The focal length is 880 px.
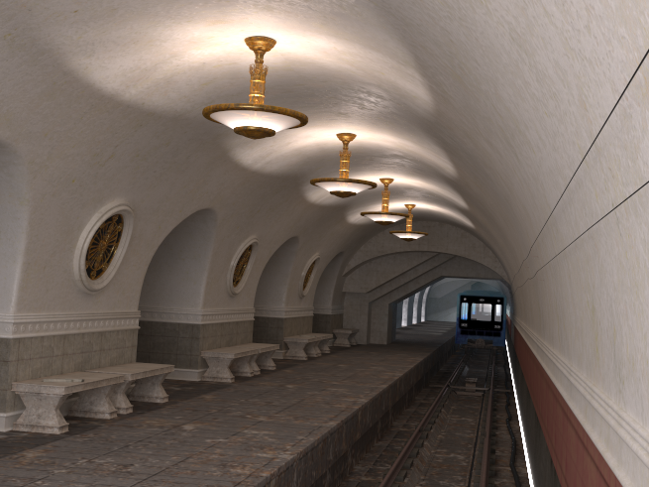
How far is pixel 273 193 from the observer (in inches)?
626

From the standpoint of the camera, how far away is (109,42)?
7843mm

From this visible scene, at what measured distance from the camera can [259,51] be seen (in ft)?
27.5

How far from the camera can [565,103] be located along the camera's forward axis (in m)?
3.40

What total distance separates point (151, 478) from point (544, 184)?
4.21 meters

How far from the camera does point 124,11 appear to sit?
289 inches

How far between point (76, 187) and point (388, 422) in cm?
979

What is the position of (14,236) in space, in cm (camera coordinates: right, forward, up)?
(-327, 940, 8)

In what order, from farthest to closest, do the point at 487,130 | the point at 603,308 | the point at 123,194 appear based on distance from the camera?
the point at 123,194 → the point at 487,130 → the point at 603,308

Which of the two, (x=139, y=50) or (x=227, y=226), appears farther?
(x=227, y=226)

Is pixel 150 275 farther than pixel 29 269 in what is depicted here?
Yes

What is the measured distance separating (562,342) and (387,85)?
358 centimetres

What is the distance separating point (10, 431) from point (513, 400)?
55.7 ft

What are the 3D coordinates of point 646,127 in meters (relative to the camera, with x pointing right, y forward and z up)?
(0.82, 2.20, 0.29)

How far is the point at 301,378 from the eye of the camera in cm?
1663

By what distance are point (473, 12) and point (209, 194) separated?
9.52 m

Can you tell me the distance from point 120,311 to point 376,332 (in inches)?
725

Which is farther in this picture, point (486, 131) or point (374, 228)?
point (374, 228)

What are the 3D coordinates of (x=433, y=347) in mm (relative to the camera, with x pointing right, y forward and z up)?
(3636, 29213, -3463)

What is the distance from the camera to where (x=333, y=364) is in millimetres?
20232

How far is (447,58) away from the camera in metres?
6.01

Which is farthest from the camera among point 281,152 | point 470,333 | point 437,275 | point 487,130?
point 470,333

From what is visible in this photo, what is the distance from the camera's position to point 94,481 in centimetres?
726
